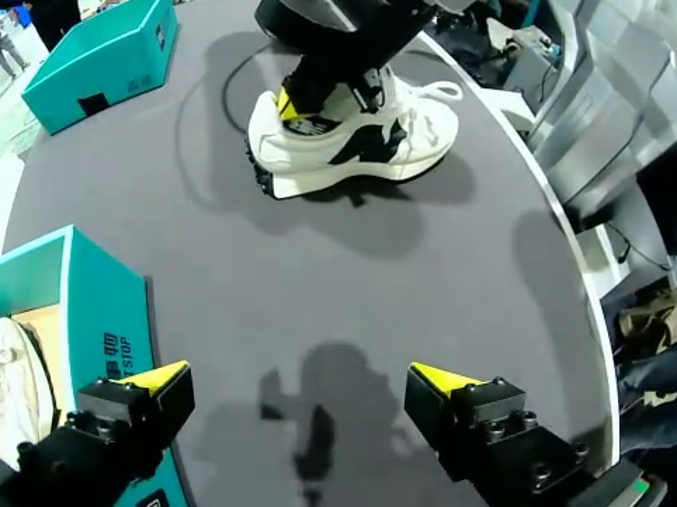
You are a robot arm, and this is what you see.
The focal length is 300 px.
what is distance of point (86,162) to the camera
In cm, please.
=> 35.4 centimetres
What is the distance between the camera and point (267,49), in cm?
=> 49.7 centimetres
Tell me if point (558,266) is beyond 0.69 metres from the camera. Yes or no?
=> no
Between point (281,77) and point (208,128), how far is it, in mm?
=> 168 millimetres
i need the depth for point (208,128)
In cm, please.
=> 39.4 centimetres
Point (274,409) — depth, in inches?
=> 10.3 inches
